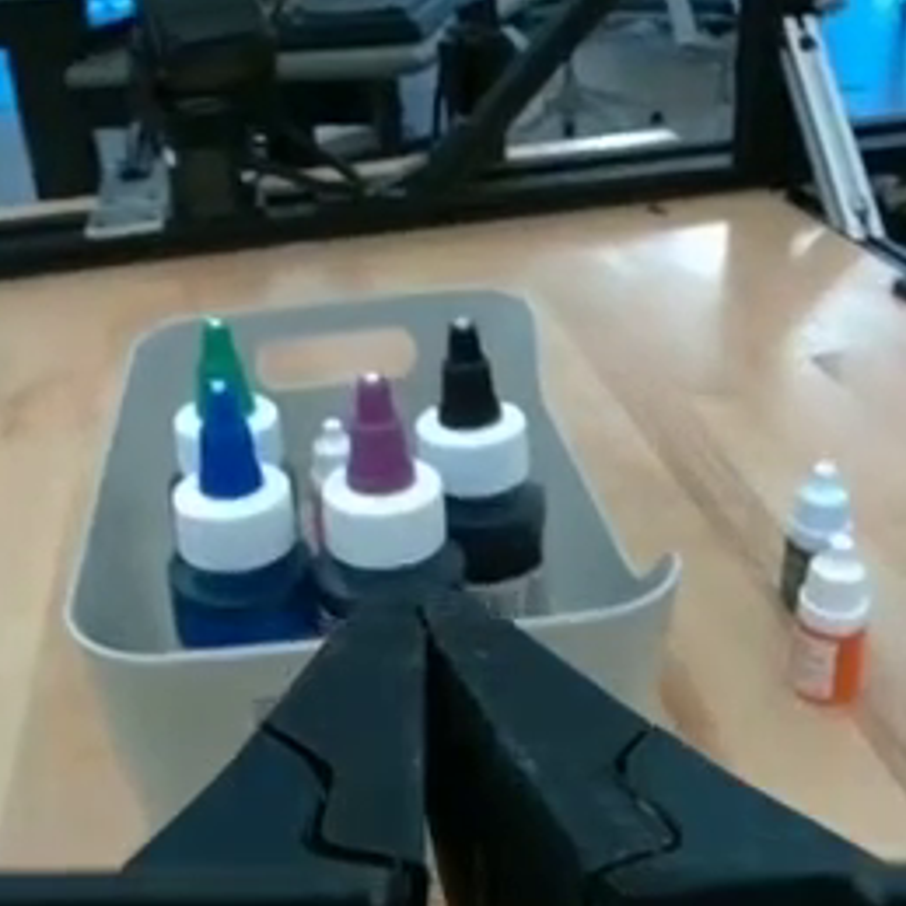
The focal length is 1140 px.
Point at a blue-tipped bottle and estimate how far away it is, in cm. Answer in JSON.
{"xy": [239, 571], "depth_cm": 26.1}
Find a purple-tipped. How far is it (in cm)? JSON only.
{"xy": [379, 473], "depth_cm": 25.4}
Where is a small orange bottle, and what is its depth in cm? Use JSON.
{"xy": [837, 585], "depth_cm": 31.1}
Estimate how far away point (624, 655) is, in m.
0.257
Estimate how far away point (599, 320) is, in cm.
57.7
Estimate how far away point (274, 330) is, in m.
0.409
